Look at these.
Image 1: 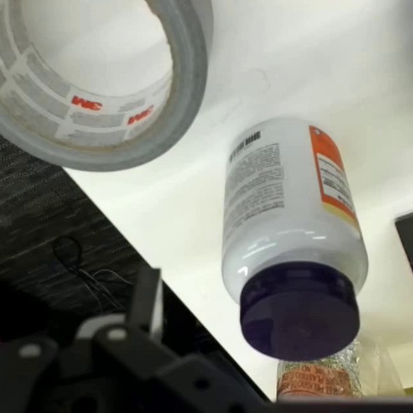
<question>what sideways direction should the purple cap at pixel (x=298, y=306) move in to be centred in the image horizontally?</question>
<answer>left</answer>
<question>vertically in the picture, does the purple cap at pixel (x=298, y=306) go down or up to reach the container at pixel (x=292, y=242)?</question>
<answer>up</answer>
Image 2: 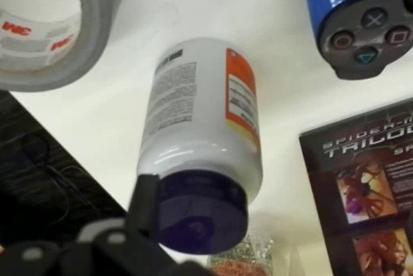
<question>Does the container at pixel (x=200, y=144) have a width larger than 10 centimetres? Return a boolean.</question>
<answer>false</answer>
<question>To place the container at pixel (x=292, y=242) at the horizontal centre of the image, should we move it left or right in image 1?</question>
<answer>left</answer>
